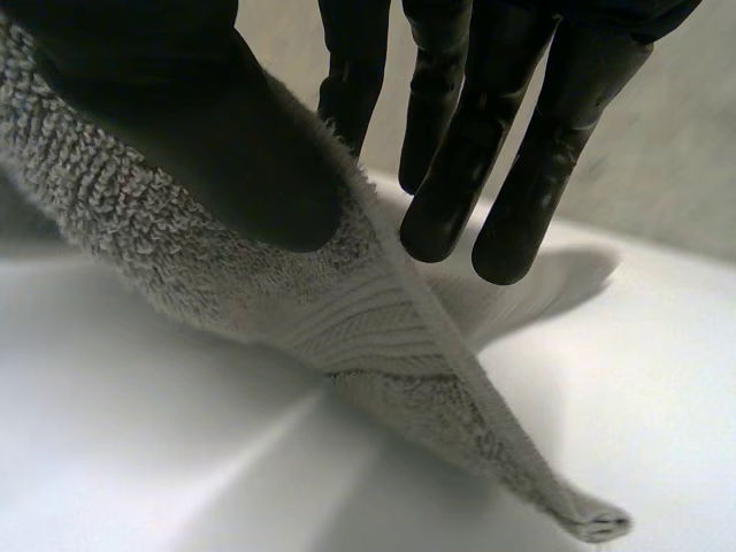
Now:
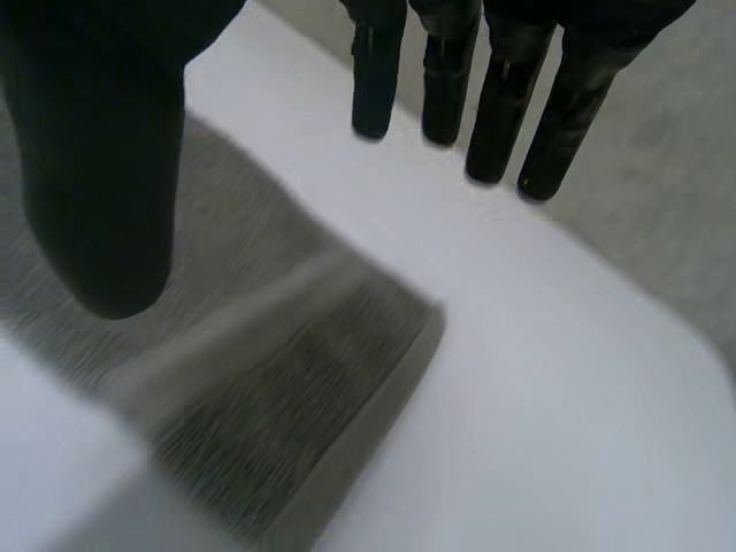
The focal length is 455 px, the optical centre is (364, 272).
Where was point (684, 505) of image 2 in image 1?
out of view
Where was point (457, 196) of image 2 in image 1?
[616, 267]
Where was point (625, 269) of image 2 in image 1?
out of view
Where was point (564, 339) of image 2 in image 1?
out of view
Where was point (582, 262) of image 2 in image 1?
out of view
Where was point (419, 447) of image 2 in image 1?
out of view
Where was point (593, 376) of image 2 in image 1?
out of view
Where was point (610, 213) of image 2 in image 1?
out of view
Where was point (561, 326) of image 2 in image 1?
out of view
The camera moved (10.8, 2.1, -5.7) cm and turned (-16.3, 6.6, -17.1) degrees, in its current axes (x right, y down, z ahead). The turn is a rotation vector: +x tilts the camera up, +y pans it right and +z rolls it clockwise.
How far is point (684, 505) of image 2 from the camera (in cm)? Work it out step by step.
Same point in image 1: out of view, so can't triangulate
Depth ≈ 39.9 cm
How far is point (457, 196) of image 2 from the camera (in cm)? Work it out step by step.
Same point in image 1: (616, 267)
Lens distortion: small
With the camera's turn undone = (616, 267) rotated by (16.3, -6.6, 17.1) degrees = (566, 205)
Disparity in x = 566 - 457 = 109 px
Pixels from centre = 566 - 364 = 202 px
Depth = (focal length * move right - pixels from centre * move ahead) / disparity = (455 * 10.8 - 202 * (-5.7)) / 109 = (4914 - (-1151.4)) / 109 = 6065.4 / 109 = 55.6 cm
